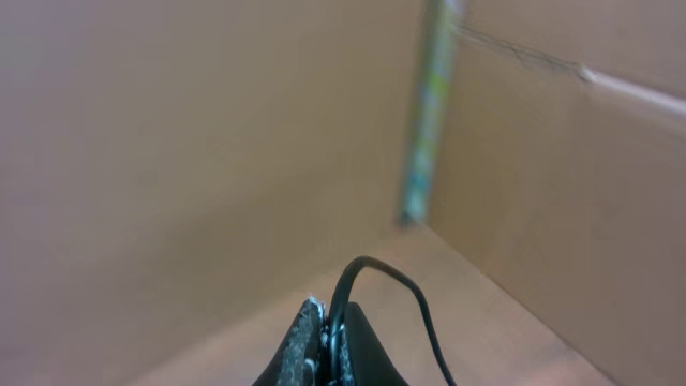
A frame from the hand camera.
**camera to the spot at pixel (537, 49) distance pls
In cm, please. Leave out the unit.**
46.8

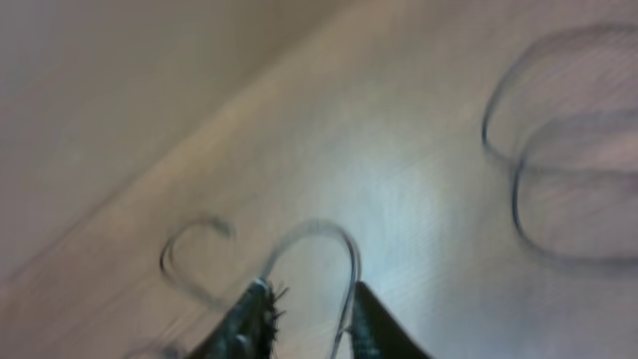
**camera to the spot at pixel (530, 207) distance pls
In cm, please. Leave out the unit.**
37.8

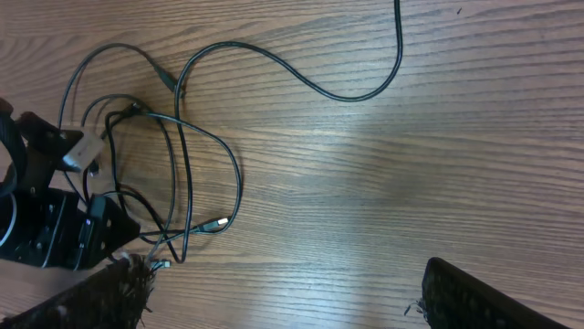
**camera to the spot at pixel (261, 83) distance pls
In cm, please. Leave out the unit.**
34.2

